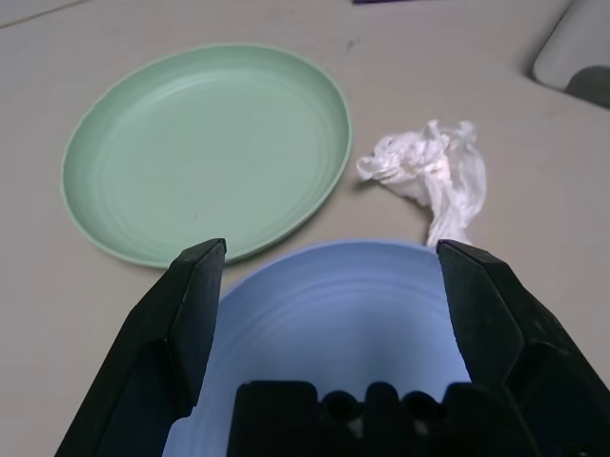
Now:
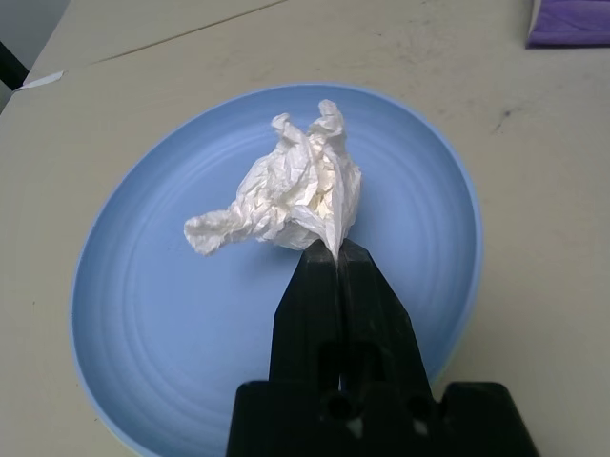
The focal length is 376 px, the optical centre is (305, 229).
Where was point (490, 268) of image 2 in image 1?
[360, 133]
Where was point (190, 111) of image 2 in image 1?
[89, 76]
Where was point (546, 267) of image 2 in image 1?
[389, 125]
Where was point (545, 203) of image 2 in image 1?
[380, 93]
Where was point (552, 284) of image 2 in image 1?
[394, 133]
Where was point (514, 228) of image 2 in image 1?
[367, 110]
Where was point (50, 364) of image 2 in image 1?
[38, 287]
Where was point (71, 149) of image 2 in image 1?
out of view
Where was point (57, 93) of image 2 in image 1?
out of view
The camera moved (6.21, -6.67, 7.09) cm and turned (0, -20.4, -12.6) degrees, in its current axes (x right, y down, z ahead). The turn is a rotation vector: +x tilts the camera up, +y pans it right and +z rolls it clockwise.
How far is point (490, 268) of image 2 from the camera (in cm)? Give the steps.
Same point in image 1: (360, 133)
Lens distortion: small
Without the rotation = (360, 133) rotated by (0, 20.4, 12.6) degrees = (534, 152)
Shift in y = 152 - 268 = -116 px
Pixels from centre = 152 - 229 = -77 px
Depth = (focal length * move down - pixels from centre * move ahead) / shift = (376 * (-6.67) - (-77) * 7.09) / (-116) = (-2507.92 - (-545.93)) / (-116) = -1961.99 / (-116) = 16.9 cm
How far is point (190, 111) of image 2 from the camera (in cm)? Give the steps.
Same point in image 1: (89, 76)
Lens distortion: small
Without the rotation = (89, 76) rotated by (0, 20.4, 12.6) degrees = (274, 67)
Shift in x = 274 - 190 = 84 px
Pixels from centre = 274 - 305 = -31 px
Depth = (focal length * move right - pixels from centre * move ahead) / shift = (376 * 6.21 - (-31) * 7.09) / 84 = (2334.96 - (-219.79)) / 84 = 2554.75 / 84 = 30.4 cm
